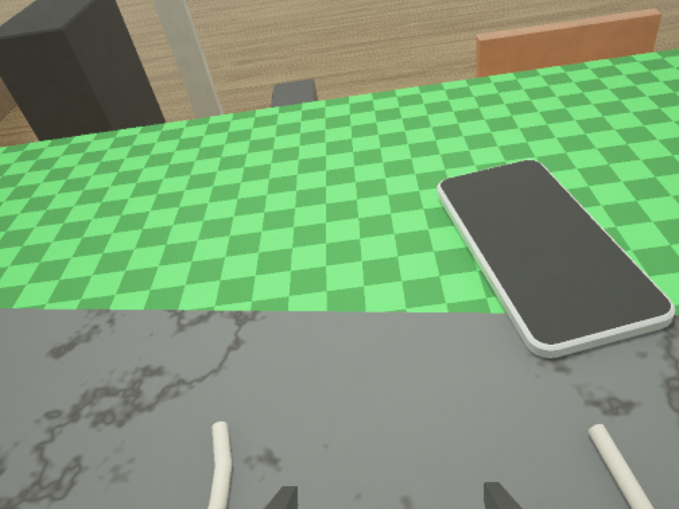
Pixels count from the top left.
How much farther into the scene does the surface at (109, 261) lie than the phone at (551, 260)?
Roughly 74 mm
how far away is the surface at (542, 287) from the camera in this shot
Roughly 243 mm
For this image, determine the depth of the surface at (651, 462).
Roughly 183 mm
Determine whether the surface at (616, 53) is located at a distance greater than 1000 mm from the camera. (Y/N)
Y
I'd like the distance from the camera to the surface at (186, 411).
Roughly 235 mm
